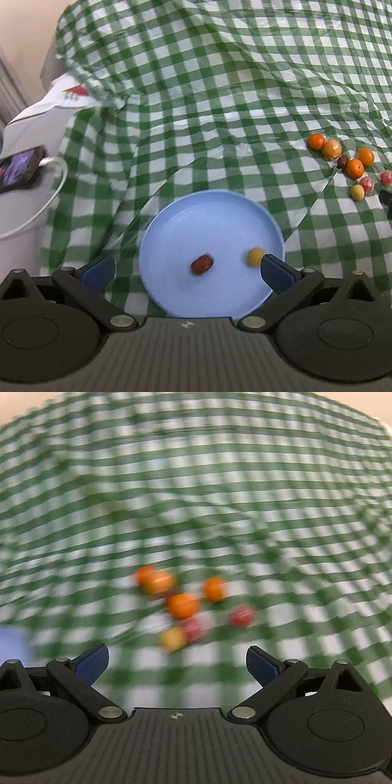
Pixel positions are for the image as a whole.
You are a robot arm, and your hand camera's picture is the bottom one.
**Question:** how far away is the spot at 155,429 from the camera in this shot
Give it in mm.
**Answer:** Around 463 millimeters.

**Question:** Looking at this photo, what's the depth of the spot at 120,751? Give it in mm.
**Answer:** The depth is 40 millimeters.

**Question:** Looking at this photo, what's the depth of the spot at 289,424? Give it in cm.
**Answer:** Roughly 49.6 centimeters.

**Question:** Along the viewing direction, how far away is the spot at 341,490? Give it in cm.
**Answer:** Around 51.8 centimeters.

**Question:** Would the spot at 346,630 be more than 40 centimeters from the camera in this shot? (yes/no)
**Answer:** No.

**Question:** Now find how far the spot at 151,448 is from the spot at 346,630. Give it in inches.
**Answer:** Somewhere around 21.9 inches.

